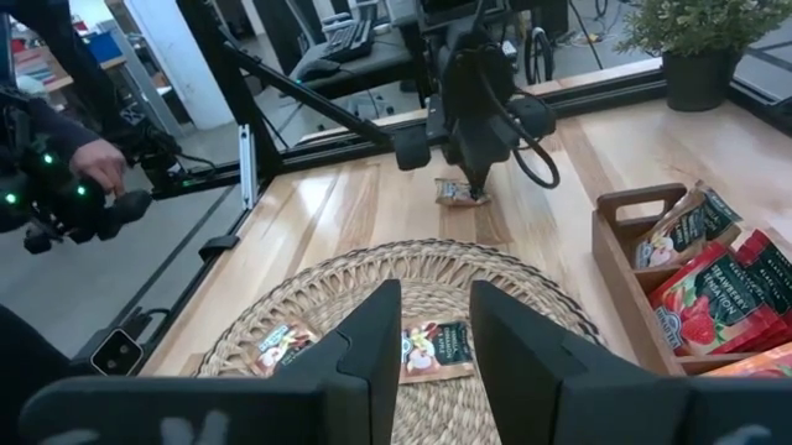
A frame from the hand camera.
What is the projected distance from the fingertips to the small wooden tray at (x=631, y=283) along the approach direction?
1: 41 mm
2: 165 mm
3: 83 mm
2

Right or left: which way to slide the gripper toward the small wooden tray?
1: left
2: right
2

